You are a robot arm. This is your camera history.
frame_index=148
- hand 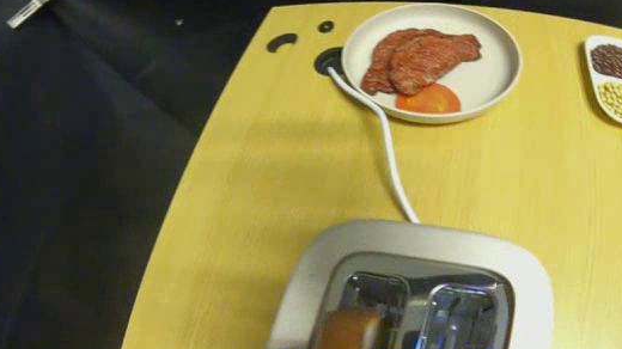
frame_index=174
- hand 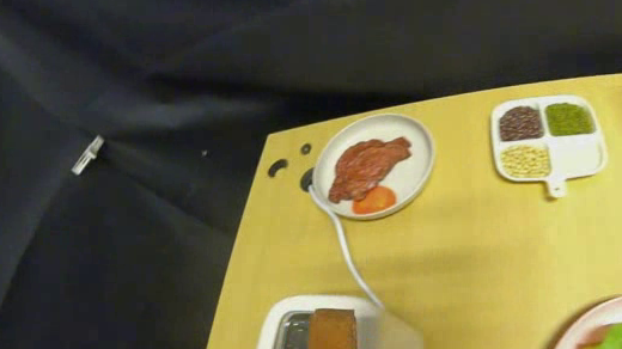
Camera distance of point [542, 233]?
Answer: 41.6 centimeters
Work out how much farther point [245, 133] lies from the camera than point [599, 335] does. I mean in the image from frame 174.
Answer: 60.0 centimeters
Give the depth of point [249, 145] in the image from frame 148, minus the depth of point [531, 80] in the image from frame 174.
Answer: -16.0 centimeters
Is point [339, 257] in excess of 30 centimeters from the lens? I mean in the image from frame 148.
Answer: No
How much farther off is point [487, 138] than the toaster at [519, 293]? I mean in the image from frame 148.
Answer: 22.9 centimeters
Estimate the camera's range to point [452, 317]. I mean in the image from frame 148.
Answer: 13.7 centimeters
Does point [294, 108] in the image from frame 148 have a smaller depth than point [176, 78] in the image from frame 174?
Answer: Yes
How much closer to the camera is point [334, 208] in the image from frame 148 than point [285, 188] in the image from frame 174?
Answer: 33.7 centimeters
